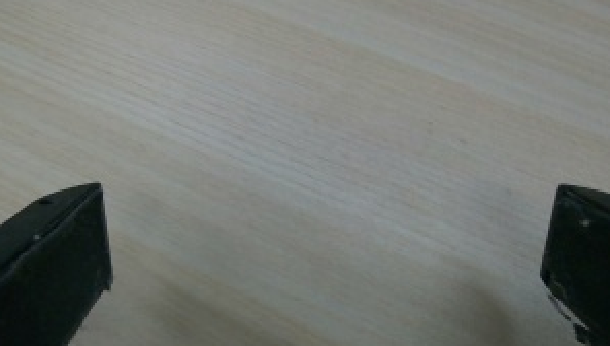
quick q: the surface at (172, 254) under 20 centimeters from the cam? yes
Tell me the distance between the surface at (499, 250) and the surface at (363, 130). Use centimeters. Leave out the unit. 4.8
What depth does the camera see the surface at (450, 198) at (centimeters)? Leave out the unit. 12.2
